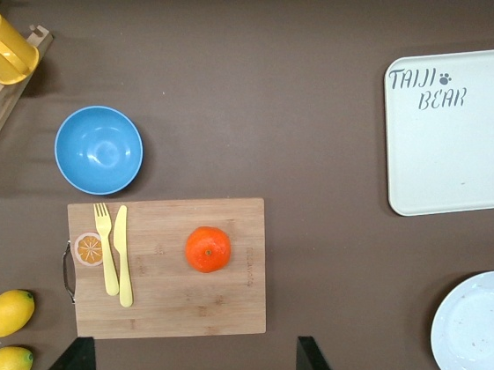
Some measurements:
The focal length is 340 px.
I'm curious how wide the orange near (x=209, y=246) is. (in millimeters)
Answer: 71
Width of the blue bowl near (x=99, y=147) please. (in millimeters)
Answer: 132
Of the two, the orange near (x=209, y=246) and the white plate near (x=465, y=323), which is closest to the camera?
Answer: orange
